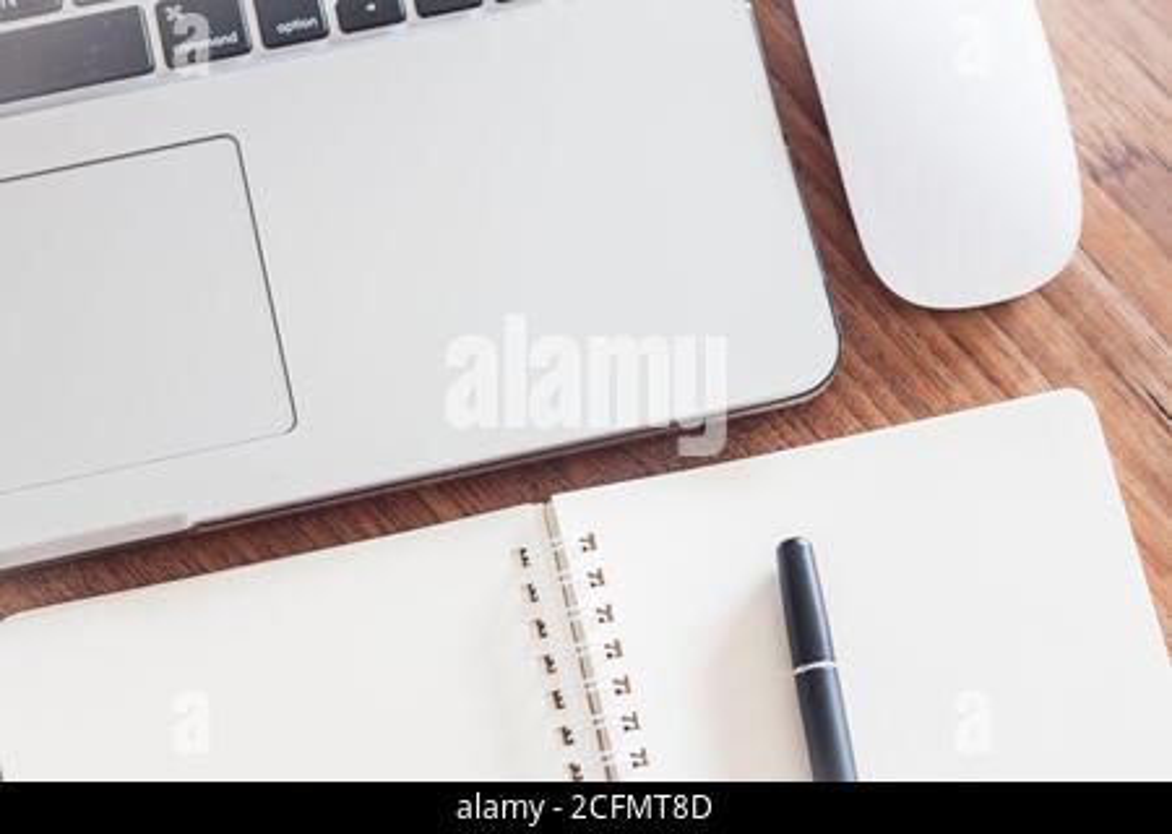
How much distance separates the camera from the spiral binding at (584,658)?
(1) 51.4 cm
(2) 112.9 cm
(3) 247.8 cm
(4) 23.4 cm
1
